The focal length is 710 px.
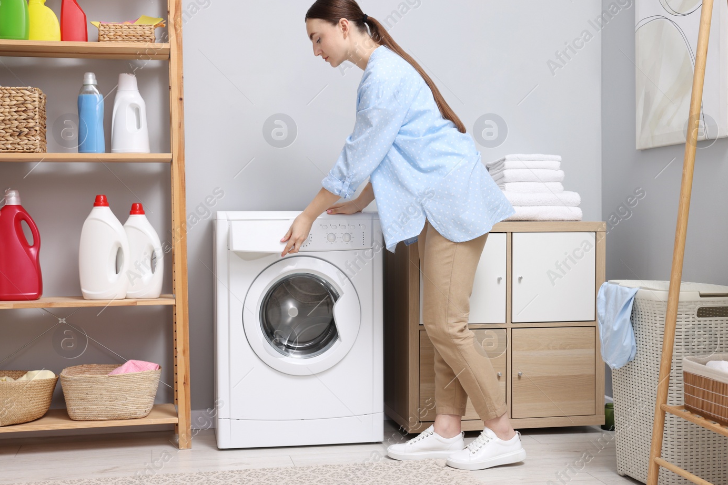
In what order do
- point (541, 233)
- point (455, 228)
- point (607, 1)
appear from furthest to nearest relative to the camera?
point (607, 1) > point (541, 233) > point (455, 228)

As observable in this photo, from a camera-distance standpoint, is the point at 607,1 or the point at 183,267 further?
the point at 607,1

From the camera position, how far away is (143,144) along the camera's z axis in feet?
7.72

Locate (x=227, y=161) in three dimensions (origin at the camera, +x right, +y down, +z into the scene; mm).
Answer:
(-497, -296, 2611)

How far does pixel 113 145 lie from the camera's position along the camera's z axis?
234 centimetres

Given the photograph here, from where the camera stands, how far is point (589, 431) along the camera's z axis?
248 cm

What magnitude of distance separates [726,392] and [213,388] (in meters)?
1.75

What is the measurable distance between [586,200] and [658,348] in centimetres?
117

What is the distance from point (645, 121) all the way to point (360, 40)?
1.13 meters

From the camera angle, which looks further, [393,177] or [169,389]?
[169,389]

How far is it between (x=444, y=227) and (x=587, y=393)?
88cm

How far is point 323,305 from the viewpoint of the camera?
229 cm

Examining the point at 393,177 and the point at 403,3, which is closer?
the point at 393,177

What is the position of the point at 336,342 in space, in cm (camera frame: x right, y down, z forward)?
(-9, 32, 226)

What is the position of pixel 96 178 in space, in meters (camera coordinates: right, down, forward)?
(-0.94, -0.23, 2.52)

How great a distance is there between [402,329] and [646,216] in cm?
98

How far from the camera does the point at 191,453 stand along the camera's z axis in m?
2.25

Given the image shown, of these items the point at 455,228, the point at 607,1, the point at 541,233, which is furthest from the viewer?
the point at 607,1

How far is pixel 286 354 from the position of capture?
2248 millimetres

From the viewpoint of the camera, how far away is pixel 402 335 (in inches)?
96.0

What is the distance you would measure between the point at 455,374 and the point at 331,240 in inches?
22.1

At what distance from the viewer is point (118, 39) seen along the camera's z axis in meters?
2.28

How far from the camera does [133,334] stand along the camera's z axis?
2562 millimetres
